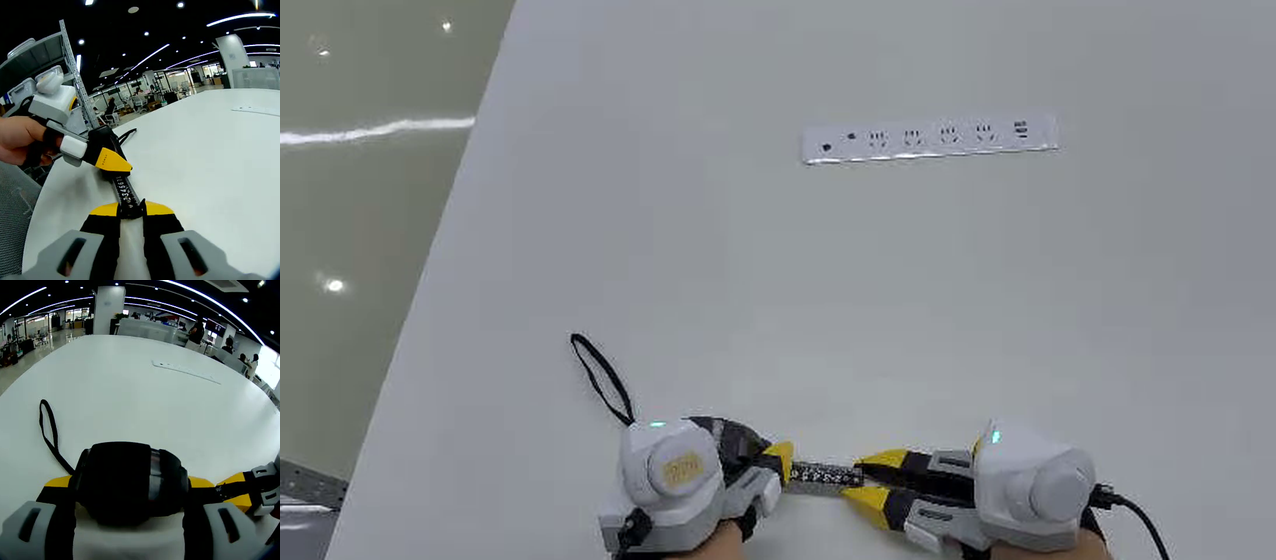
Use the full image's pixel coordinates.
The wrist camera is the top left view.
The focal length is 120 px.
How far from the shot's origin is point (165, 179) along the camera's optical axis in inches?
6.14

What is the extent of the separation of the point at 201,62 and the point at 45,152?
683.6 cm

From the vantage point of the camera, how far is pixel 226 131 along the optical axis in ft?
0.678

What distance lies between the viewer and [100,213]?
78 mm

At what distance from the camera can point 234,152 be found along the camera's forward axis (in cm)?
14.5

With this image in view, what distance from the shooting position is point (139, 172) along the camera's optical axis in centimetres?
19.2

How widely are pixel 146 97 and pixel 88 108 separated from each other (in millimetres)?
4171

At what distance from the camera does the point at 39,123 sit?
0.424 ft

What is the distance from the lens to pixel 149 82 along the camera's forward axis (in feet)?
16.721

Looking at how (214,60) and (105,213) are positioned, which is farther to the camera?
(214,60)

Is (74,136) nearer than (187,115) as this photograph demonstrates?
Yes

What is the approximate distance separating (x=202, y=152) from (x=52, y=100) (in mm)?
245

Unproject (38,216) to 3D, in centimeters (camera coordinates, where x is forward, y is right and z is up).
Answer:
(13.6, -18.6, -14.2)

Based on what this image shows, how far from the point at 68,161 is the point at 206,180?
0.186 meters

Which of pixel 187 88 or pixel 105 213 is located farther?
pixel 187 88

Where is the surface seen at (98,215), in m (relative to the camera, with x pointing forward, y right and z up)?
(0.074, -0.030, -0.055)

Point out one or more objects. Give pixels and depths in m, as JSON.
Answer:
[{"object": "blade", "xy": [123, 189], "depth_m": 0.146}]

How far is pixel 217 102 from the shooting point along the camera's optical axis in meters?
0.426
